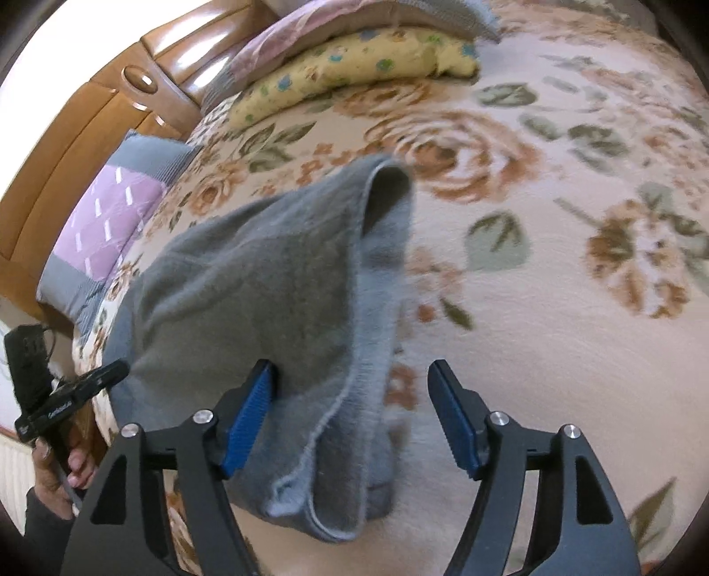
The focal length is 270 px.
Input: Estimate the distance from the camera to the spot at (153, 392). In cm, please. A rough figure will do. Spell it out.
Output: seventeen centimetres
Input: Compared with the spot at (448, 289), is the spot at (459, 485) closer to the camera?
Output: yes
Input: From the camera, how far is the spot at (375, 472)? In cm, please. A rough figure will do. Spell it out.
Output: twelve centimetres
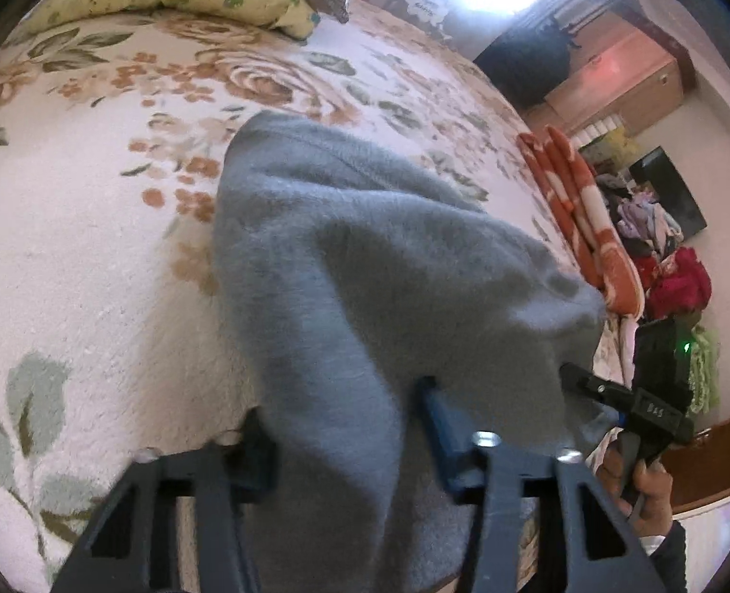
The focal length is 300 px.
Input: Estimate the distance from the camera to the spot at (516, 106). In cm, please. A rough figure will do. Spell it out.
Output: one hundred seventy-seven centimetres
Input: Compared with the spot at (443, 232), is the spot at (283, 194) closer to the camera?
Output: yes
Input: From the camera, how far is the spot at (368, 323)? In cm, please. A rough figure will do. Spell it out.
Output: eleven centimetres
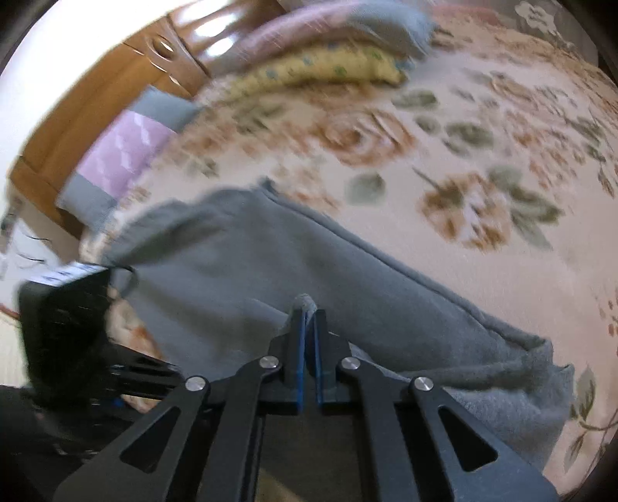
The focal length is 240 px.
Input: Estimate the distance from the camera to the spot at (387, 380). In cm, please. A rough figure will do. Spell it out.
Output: seven centimetres
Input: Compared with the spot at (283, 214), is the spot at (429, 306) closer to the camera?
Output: yes
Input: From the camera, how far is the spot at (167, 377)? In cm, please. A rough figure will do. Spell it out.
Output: fourteen centimetres
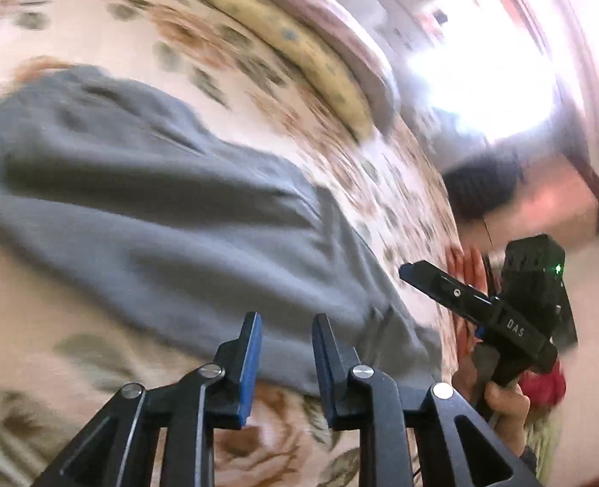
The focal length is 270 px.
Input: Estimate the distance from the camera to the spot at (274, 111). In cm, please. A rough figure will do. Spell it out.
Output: thirty-eight centimetres
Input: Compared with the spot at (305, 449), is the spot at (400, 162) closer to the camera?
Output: no
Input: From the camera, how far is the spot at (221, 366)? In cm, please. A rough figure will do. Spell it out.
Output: eight centimetres
